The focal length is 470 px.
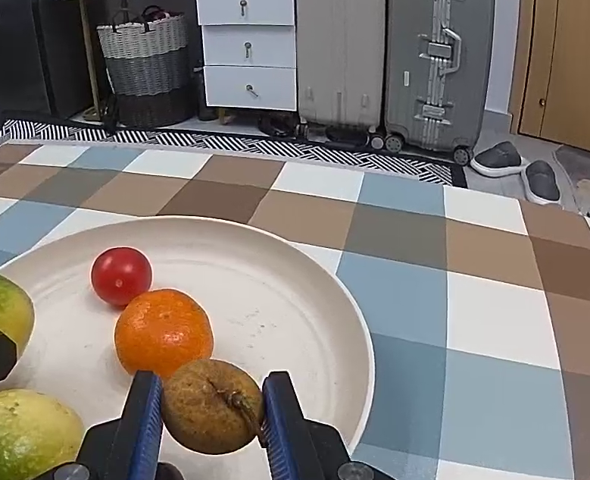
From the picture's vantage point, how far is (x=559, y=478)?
0.505 ft

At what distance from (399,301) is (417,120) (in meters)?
1.374

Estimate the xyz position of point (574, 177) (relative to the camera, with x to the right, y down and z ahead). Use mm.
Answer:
(1090, -253, 1552)

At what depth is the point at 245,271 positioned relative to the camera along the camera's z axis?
24.4 cm

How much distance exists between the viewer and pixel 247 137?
1.653 meters

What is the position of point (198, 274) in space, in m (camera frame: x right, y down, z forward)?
(-0.051, 0.019, 0.245)

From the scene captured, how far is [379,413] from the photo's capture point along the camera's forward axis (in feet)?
0.605

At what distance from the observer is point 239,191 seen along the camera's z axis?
34.3 cm

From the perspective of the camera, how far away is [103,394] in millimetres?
179

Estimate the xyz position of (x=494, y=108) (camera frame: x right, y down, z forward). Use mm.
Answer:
(910, -589, 1891)

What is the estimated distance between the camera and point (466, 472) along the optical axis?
160 mm

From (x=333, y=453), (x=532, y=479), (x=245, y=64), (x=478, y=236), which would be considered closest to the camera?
(x=333, y=453)

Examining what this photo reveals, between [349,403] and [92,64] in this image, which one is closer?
[349,403]

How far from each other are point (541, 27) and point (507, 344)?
1.961 m

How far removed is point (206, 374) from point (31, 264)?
166mm

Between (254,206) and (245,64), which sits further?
(245,64)

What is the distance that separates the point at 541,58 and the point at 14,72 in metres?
2.318

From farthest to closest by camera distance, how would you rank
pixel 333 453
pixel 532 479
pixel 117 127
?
pixel 117 127, pixel 532 479, pixel 333 453

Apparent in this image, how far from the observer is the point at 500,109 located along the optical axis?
6.203ft

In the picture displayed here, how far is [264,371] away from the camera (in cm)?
19.5

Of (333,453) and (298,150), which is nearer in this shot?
(333,453)

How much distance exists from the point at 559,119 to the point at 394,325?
2.052 m

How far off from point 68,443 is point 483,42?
5.015 feet
